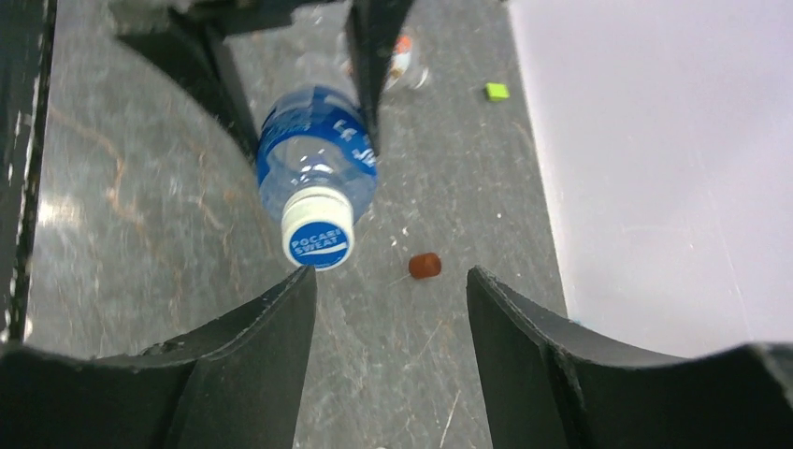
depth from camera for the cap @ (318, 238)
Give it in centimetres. 16.5 cm.
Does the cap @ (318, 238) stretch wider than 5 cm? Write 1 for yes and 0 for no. 0
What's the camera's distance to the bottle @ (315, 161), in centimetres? Maybe 18.7 cm.
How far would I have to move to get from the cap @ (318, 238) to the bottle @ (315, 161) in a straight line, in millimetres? Estimated: 42 mm.
